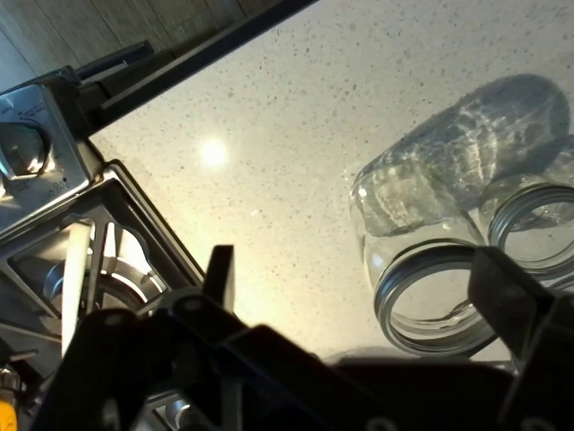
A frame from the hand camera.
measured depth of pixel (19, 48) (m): 1.265
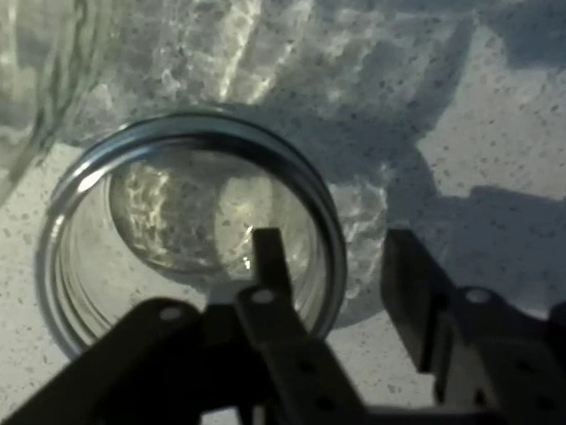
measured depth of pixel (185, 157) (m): 0.225
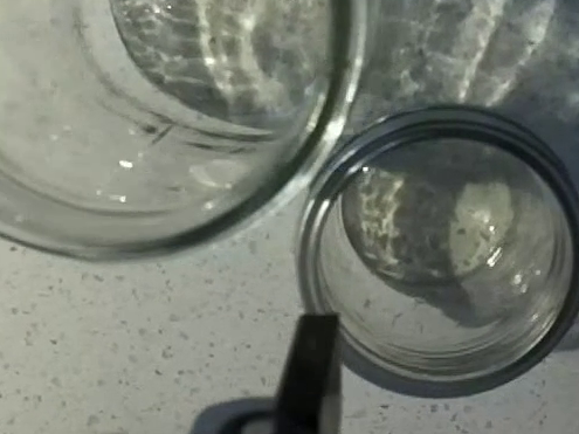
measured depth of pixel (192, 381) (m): 0.338
